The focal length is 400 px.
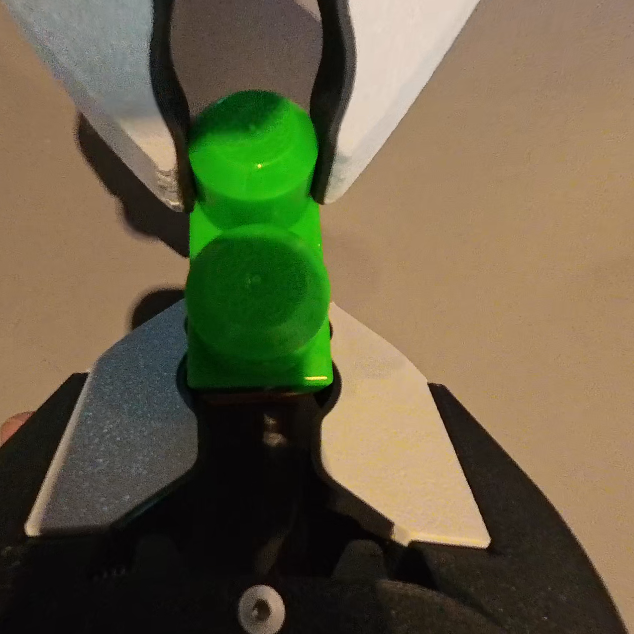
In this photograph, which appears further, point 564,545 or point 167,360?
point 167,360

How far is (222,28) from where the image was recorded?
18.0cm

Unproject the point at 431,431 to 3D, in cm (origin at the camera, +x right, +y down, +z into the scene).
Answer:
(2.2, 2.4, 8.5)

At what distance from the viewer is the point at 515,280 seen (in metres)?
0.172

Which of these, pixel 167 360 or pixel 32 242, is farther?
pixel 32 242

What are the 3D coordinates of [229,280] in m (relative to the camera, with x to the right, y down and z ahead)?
(-0.016, -0.006, 0.069)

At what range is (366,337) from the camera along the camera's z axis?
11.3 centimetres

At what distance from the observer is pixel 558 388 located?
0.533ft

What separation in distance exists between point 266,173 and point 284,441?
3.67 inches

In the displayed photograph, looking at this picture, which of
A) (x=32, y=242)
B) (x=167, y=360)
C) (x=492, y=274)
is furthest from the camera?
(x=492, y=274)

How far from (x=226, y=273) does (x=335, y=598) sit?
51 millimetres

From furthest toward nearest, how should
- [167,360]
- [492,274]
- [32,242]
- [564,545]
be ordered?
[492,274] → [32,242] → [167,360] → [564,545]

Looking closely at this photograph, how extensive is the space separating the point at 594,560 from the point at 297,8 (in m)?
0.249

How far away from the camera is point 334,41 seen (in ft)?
0.240

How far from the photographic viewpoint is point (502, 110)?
0.194m

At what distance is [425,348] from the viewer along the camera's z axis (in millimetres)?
157

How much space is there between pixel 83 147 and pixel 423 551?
0.177 m

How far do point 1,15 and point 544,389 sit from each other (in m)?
0.272

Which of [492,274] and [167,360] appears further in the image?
[492,274]

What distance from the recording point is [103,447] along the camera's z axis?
2.71 inches

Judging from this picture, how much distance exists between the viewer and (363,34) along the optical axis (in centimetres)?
6.7

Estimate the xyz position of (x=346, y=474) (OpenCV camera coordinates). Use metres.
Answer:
(0.004, 0.028, 0.072)

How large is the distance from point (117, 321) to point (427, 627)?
128 millimetres
